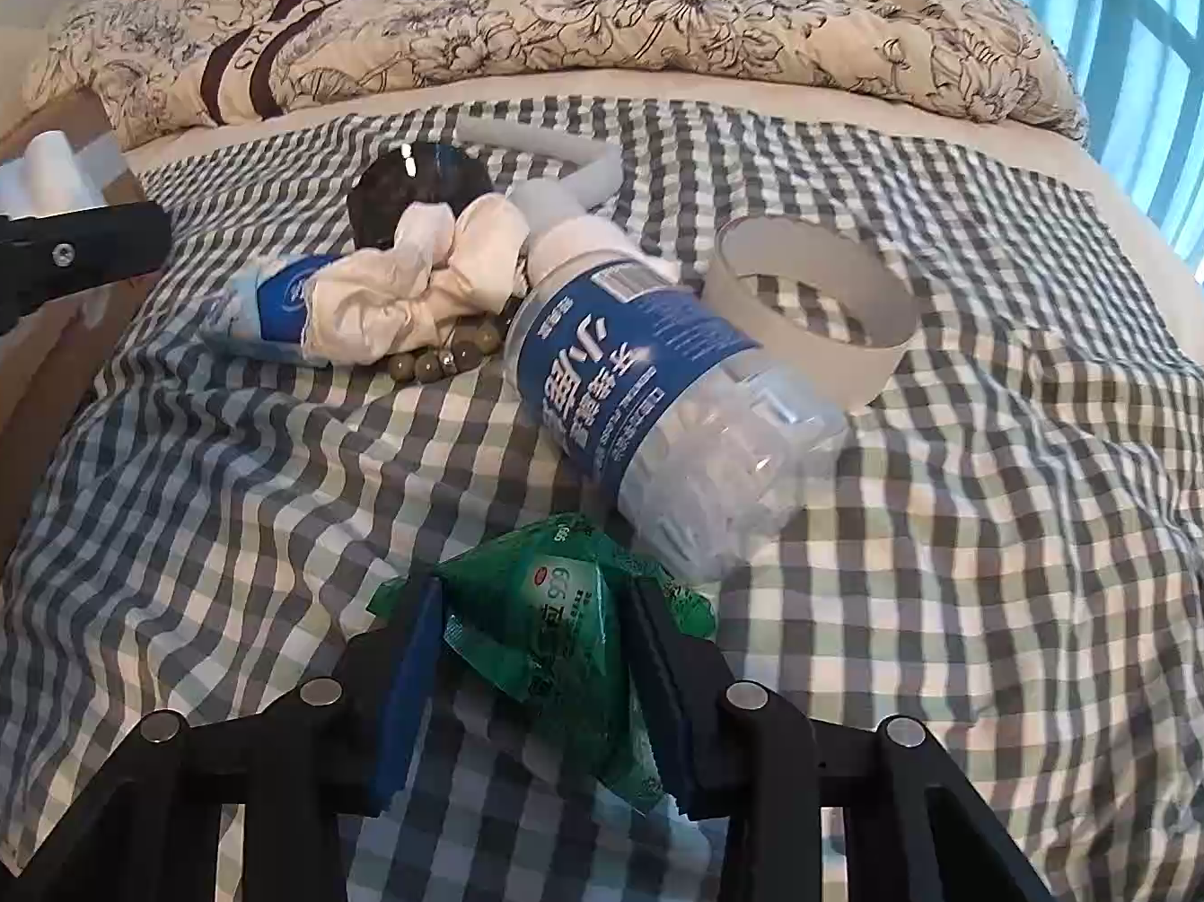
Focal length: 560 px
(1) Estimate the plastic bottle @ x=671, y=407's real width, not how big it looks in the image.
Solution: 5.3cm.
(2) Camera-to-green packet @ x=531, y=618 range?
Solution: 11.2cm.
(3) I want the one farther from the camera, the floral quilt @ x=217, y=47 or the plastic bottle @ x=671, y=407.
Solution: The floral quilt.
